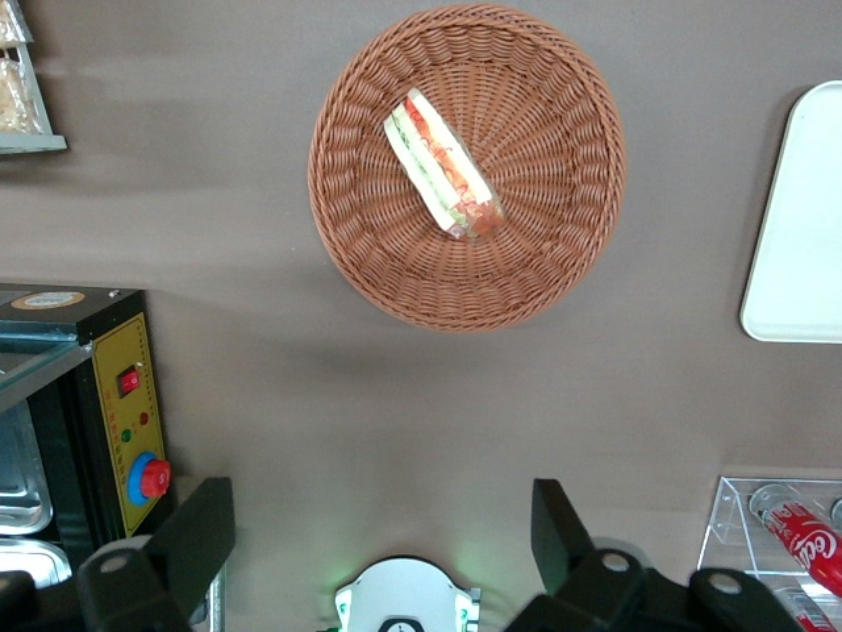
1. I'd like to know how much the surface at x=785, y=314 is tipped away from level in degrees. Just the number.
1
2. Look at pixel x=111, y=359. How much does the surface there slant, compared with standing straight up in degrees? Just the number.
3
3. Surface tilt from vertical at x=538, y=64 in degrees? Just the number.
24
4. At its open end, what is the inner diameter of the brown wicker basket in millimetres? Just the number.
274
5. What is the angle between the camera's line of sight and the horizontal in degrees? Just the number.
71
